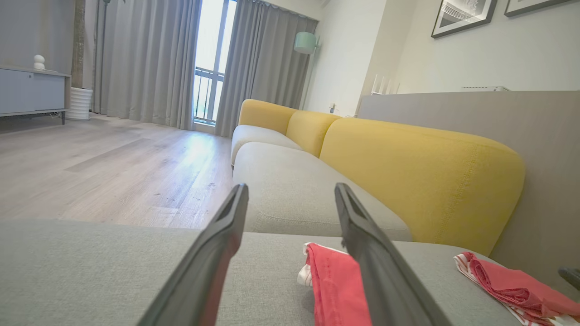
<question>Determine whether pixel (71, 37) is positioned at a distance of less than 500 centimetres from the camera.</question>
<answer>Yes.</answer>
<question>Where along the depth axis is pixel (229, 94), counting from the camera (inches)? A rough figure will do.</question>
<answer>In camera coordinates, pixel (229, 94) has a depth of 133 inches.</answer>
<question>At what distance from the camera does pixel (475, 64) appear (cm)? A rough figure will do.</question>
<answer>The camera sees pixel (475, 64) at a depth of 122 centimetres.</answer>
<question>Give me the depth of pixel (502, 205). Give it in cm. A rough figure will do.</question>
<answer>Pixel (502, 205) is at a depth of 70 centimetres.</answer>
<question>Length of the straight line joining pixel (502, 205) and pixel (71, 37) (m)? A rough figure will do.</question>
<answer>Measured point to point, pixel (502, 205) and pixel (71, 37) are 3.73 metres apart.</answer>
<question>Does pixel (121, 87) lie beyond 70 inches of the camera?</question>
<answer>Yes.</answer>
